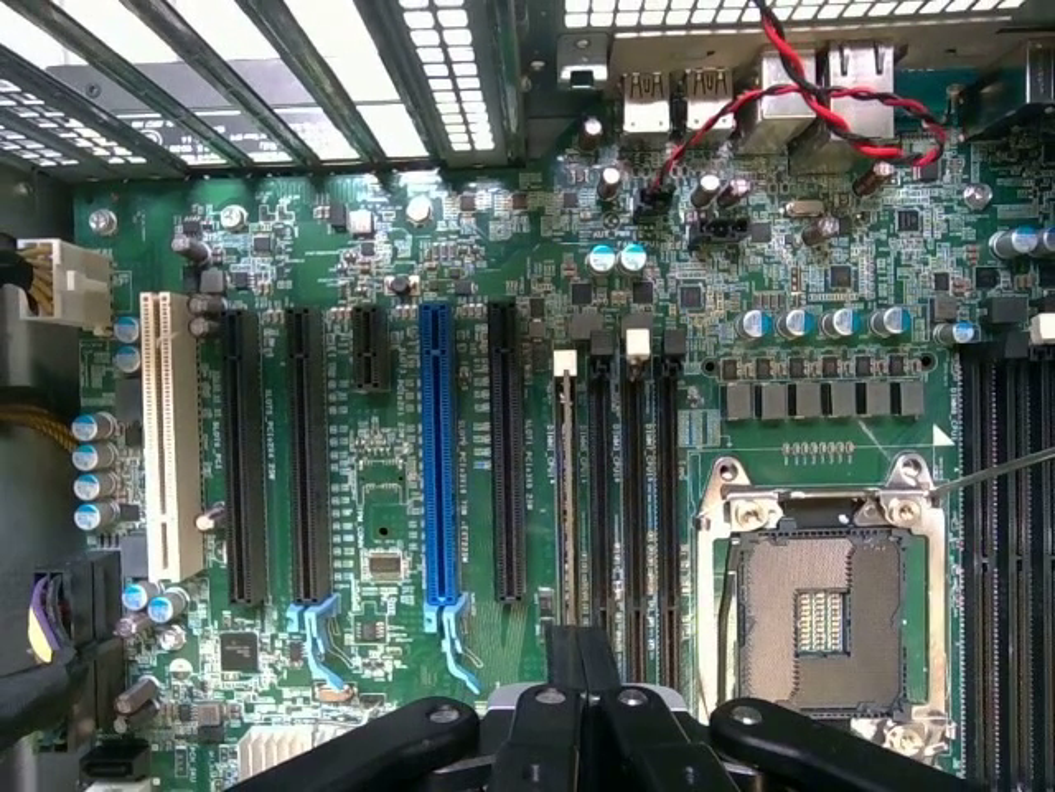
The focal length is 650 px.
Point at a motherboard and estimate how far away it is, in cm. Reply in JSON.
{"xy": [440, 416], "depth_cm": 19.2}
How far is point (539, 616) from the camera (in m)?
0.202
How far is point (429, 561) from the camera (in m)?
0.194
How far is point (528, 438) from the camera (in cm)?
20.2
